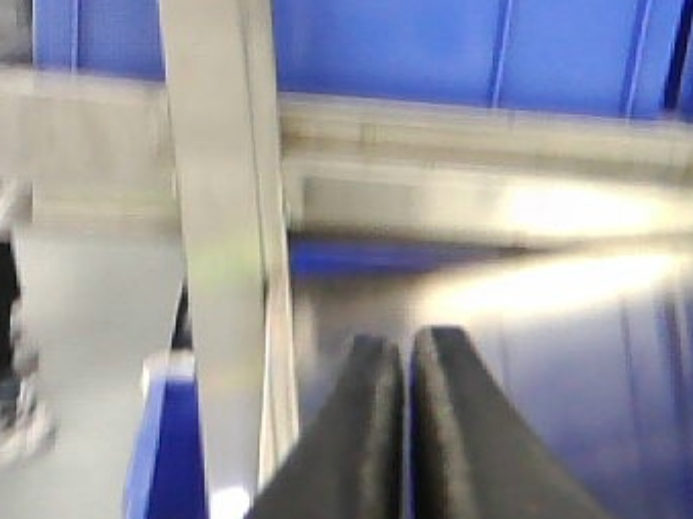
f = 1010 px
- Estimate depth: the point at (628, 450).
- around 17.5 inches
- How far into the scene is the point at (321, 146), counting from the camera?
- around 25.9 inches
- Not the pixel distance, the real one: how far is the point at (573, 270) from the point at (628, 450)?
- around 7.6 inches
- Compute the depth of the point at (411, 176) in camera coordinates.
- around 25.1 inches
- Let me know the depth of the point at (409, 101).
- around 27.6 inches
